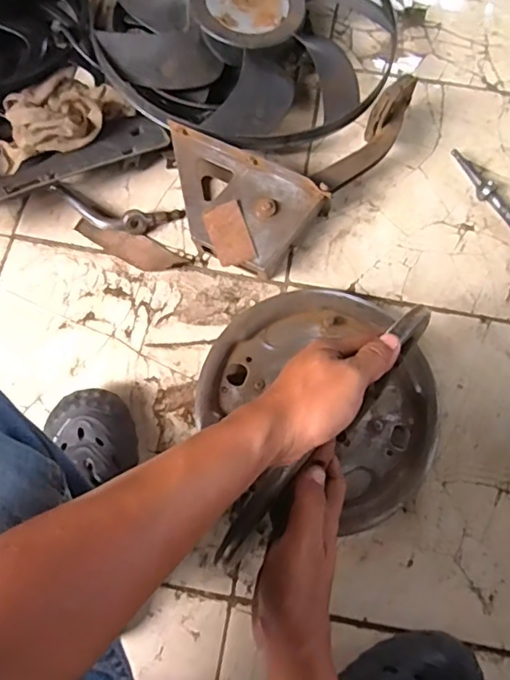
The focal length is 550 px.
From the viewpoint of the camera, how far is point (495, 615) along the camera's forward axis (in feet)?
2.171

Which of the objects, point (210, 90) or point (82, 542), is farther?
point (210, 90)

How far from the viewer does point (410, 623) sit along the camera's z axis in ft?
2.165

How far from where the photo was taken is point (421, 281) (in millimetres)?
774

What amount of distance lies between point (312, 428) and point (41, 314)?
51.3 cm

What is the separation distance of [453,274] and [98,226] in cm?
50.4

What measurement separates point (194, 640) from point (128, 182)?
60.2 centimetres

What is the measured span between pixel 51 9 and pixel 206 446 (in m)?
0.801

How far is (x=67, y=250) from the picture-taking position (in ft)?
2.554

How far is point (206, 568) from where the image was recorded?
672 millimetres

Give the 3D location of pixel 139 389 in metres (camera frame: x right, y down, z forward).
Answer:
(-0.151, 0.064, 0.730)

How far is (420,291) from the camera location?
0.770 metres

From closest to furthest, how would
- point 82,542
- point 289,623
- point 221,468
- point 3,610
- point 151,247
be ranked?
point 3,610
point 82,542
point 221,468
point 289,623
point 151,247

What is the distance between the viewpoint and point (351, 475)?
0.684 meters

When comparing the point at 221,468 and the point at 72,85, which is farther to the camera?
the point at 72,85

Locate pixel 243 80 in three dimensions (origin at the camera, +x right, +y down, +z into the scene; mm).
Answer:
(-17, -360, 742)

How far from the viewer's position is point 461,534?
2.261 ft

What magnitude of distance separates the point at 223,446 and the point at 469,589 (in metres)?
0.487

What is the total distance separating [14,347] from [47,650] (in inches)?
21.23

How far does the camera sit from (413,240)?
791 mm

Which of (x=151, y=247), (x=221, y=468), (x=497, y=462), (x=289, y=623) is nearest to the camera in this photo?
(x=221, y=468)

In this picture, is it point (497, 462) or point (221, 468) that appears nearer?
point (221, 468)

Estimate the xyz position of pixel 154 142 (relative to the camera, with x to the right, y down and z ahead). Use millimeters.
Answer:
(-145, -286, 779)
